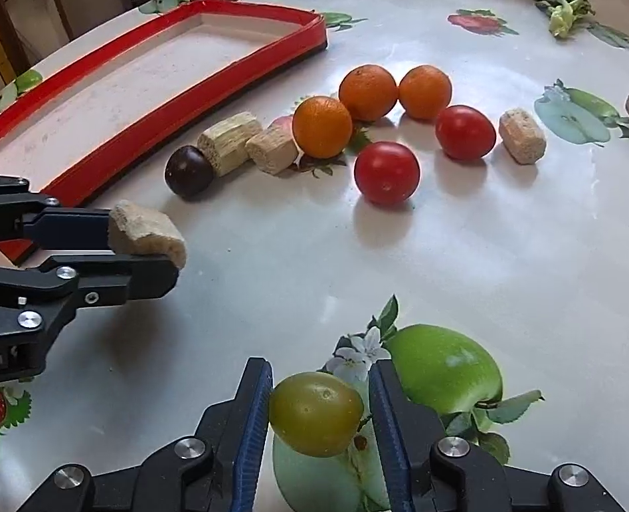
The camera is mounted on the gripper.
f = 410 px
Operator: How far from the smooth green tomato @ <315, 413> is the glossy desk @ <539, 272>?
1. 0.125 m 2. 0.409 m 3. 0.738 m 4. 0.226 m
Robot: 1.
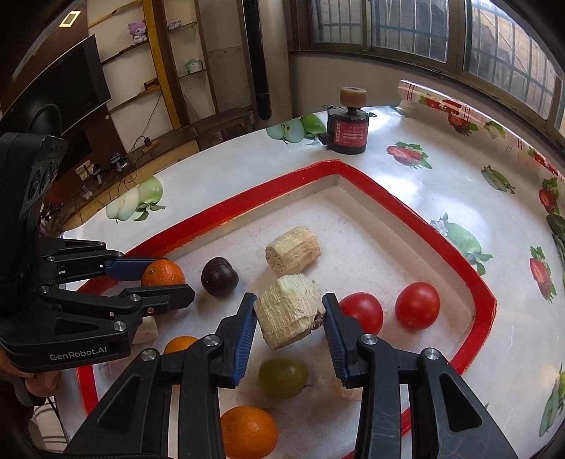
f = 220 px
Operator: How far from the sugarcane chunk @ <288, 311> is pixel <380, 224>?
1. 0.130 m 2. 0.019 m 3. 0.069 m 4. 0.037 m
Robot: 1.
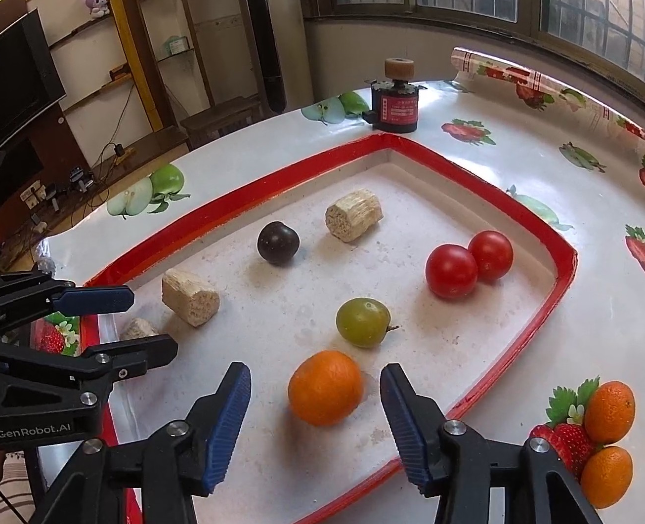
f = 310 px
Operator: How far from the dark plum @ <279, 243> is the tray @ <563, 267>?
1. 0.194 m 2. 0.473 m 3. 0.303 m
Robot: 1.
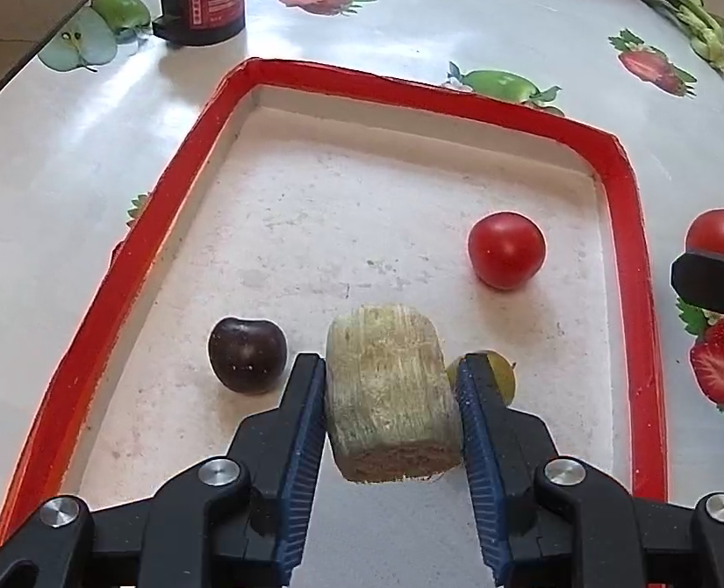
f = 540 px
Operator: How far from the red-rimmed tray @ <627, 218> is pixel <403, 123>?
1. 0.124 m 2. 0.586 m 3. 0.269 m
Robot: 1.
